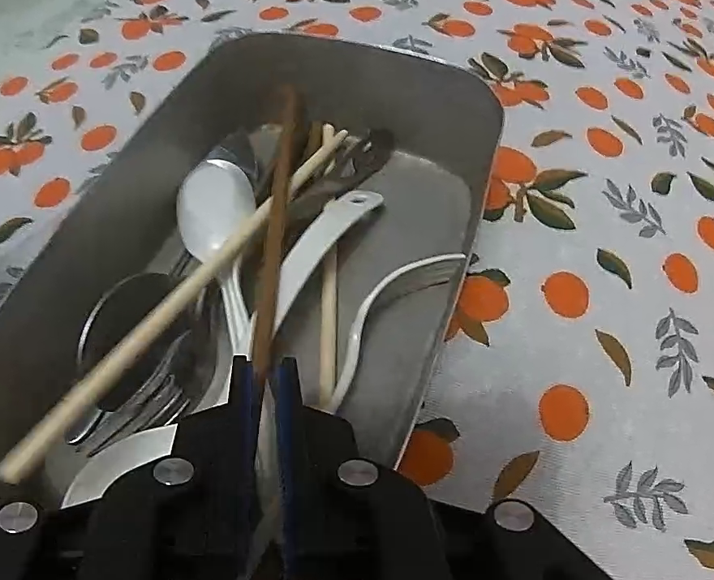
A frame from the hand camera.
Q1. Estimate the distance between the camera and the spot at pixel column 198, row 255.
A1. 17.0 centimetres.

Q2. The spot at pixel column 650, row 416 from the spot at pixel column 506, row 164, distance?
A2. 13.1 centimetres.

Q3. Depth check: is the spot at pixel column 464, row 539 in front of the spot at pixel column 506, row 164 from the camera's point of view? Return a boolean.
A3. True

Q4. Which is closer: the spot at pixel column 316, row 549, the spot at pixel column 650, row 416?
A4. The spot at pixel column 316, row 549.

